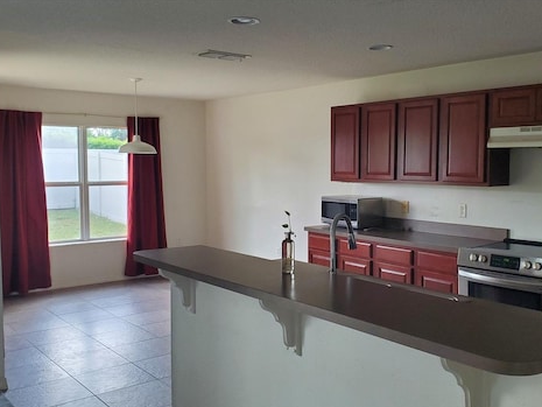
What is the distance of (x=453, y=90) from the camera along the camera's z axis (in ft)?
15.6

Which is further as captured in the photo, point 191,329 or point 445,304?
point 191,329

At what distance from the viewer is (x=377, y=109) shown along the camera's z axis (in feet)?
16.8

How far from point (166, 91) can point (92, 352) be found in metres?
3.41

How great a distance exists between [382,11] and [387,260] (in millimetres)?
2335

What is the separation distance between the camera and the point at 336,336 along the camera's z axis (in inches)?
88.7

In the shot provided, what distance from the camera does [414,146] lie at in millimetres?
4811

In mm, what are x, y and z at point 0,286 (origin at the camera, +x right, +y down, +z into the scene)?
(-1845, 567, 3927)

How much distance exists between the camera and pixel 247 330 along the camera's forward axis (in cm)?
279

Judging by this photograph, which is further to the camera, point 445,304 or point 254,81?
point 254,81

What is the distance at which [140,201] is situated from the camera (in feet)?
24.9

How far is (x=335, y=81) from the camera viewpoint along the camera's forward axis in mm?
5769

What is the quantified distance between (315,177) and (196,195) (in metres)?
2.55

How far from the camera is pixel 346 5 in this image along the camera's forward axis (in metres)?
2.97

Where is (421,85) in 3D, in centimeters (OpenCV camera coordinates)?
(138, -108, 501)

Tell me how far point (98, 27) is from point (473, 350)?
310cm

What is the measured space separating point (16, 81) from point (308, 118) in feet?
10.4

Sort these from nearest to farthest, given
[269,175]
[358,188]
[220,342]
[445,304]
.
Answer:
[445,304] → [220,342] → [358,188] → [269,175]

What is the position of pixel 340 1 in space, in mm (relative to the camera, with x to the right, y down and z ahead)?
(370, -1064, 2911)

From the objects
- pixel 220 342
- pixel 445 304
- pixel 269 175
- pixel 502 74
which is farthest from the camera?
pixel 269 175

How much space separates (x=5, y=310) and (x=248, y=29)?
14.3 ft

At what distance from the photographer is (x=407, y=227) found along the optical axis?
527 centimetres

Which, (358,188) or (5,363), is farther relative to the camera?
(358,188)
